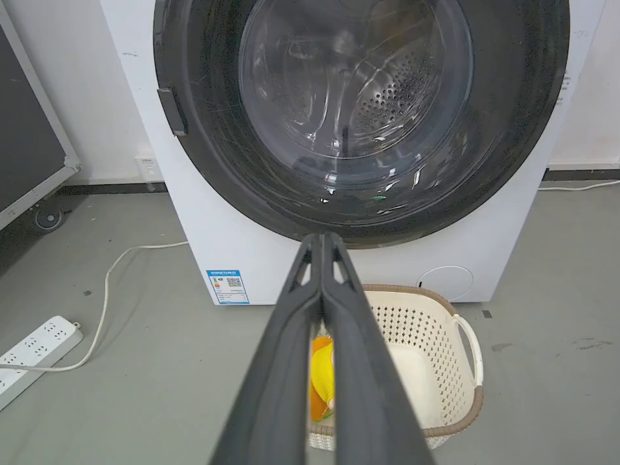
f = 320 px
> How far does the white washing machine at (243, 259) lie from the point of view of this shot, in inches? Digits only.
24.6
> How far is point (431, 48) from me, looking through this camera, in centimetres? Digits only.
39.6
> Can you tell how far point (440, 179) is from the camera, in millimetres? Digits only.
442
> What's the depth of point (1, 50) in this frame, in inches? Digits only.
33.4
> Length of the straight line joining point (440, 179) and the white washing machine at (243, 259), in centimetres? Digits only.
38.9
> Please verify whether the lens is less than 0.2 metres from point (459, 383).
no
